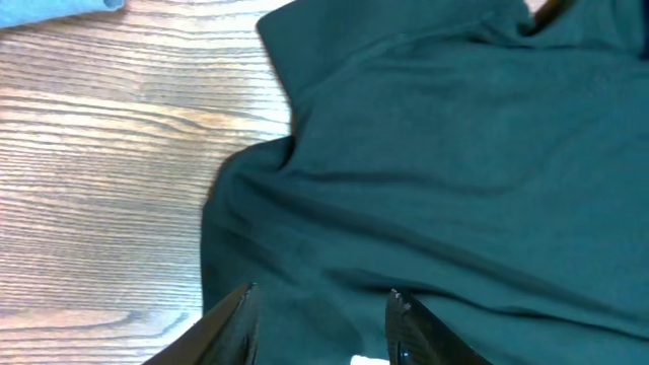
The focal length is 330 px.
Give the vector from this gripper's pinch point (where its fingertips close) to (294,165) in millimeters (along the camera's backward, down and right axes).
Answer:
(-152, -47, -23)

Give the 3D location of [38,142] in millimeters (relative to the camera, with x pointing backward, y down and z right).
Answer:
(-222, -28, -196)

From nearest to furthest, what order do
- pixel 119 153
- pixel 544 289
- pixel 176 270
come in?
1. pixel 119 153
2. pixel 176 270
3. pixel 544 289

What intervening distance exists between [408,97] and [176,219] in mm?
197

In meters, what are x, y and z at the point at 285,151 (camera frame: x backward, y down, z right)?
(-0.248, -0.024, -0.030)

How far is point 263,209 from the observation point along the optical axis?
0.824ft

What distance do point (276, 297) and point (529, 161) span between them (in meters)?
0.232

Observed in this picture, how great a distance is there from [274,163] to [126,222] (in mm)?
118

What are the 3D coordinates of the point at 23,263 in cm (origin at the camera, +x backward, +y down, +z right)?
(-23.7, 5.8, -21.9)

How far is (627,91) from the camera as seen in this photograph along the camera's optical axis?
10.36 inches

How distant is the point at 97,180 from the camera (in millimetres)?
233

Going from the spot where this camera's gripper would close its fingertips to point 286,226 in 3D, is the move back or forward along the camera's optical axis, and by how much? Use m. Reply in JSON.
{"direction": "forward", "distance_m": 0.159}

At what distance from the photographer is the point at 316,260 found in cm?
25.7

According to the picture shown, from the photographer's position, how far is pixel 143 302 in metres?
0.257

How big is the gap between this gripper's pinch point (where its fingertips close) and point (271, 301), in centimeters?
17.9

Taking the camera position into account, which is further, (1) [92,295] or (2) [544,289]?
(2) [544,289]

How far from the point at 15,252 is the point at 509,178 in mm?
378

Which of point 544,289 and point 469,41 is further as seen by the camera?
point 544,289

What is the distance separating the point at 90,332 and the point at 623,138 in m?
0.458

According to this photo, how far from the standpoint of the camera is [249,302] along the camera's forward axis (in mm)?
86

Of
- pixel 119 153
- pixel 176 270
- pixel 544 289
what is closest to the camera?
pixel 119 153

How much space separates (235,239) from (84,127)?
13.0 centimetres

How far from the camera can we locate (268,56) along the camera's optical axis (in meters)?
0.234

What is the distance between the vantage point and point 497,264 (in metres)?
0.275

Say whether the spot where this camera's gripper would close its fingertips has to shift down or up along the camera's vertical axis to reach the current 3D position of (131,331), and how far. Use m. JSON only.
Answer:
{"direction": "down", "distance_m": 0.084}

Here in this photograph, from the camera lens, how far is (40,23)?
0.684 ft

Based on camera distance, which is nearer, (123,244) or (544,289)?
(123,244)
